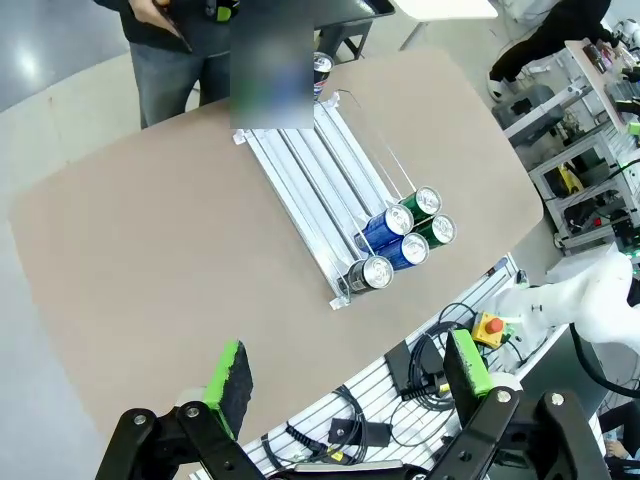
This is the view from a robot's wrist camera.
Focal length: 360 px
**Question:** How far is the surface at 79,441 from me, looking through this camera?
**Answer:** approx. 1.095 metres

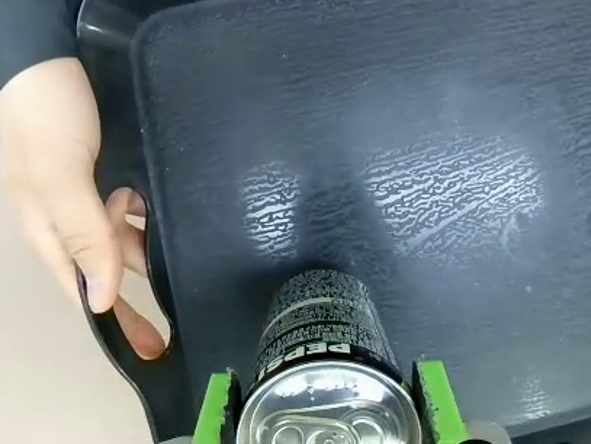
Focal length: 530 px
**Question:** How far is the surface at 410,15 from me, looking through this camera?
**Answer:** approx. 0.229 metres

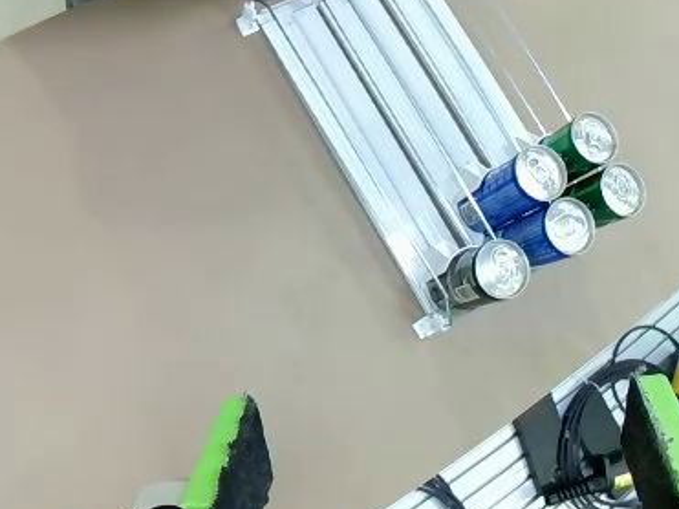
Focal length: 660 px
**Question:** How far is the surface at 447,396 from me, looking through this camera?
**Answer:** approx. 0.653 metres

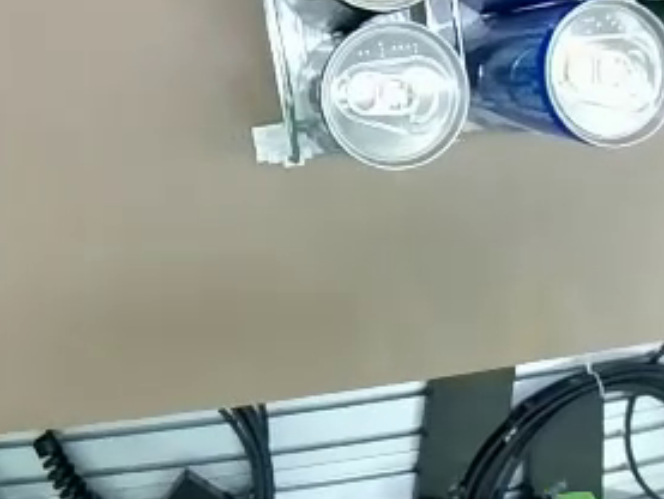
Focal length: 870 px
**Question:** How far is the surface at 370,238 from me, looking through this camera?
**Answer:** approx. 0.439 metres

